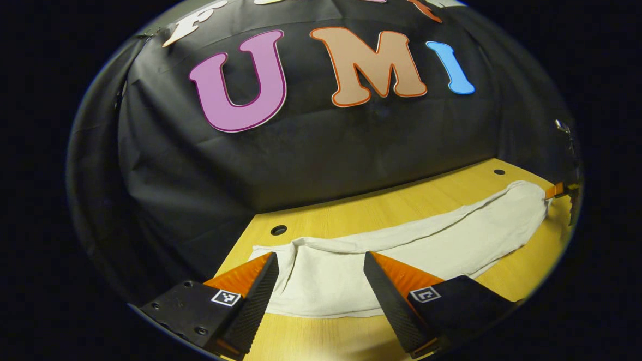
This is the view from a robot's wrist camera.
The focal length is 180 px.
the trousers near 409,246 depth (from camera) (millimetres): 284
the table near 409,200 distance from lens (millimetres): 469
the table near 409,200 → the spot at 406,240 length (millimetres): 202
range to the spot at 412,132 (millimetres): 463
